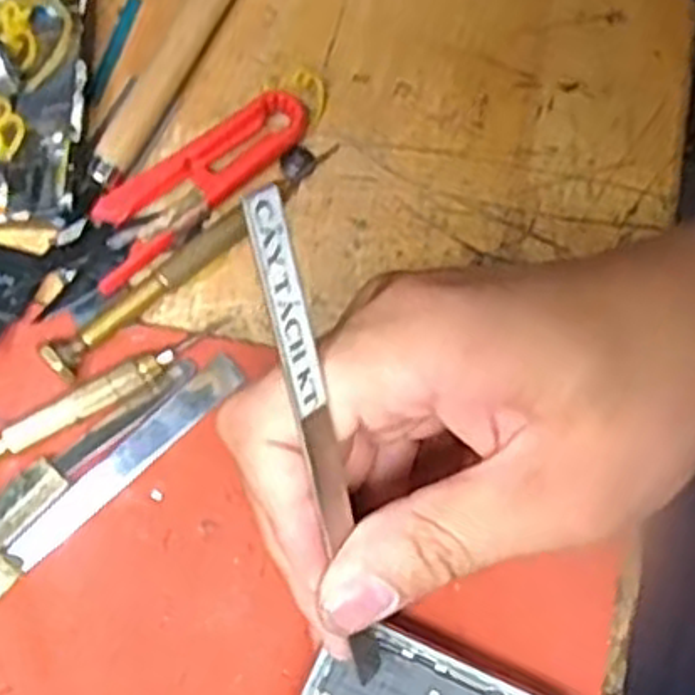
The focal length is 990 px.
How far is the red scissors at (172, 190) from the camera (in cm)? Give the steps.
Edge pixels: (36, 318), (305, 104)
True size across the line of sight ≈ 10.5 cm
Apparent size = √((305 - 36)² + (318 - 104)²) = 344 px
Depth = focal length × true size / apparent size = 990 × 10.5 / 344 = 30.2 cm
